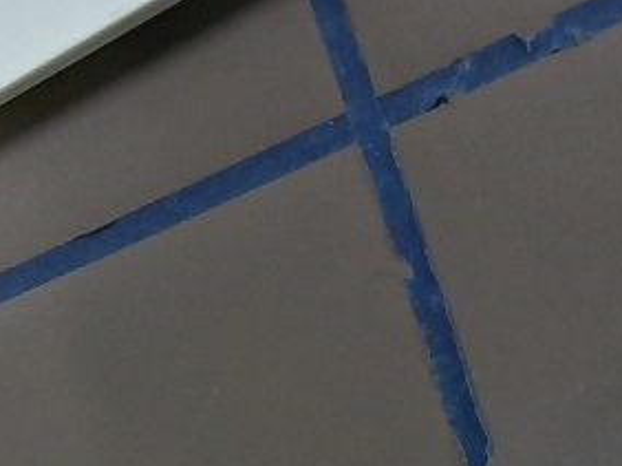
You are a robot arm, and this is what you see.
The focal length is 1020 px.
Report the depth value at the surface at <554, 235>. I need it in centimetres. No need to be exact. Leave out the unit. 27
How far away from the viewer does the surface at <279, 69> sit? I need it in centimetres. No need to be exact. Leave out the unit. 31
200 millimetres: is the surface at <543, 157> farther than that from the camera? yes
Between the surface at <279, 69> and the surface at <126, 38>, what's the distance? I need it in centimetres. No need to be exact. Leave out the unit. 6
